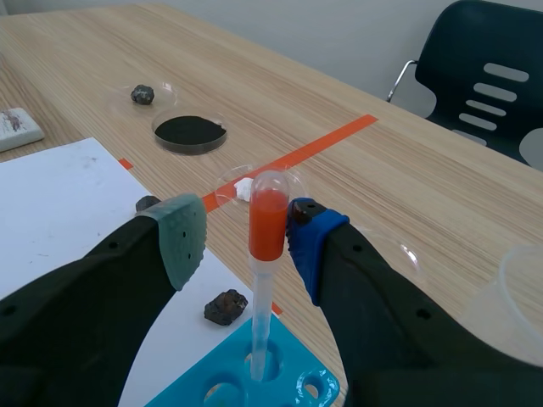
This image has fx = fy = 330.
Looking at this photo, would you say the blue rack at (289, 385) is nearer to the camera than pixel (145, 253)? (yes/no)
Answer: No.
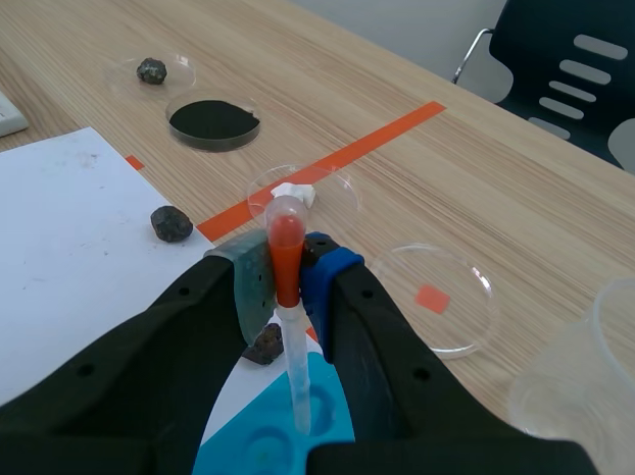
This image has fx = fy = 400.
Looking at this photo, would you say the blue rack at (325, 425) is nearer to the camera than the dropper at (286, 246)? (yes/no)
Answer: No.
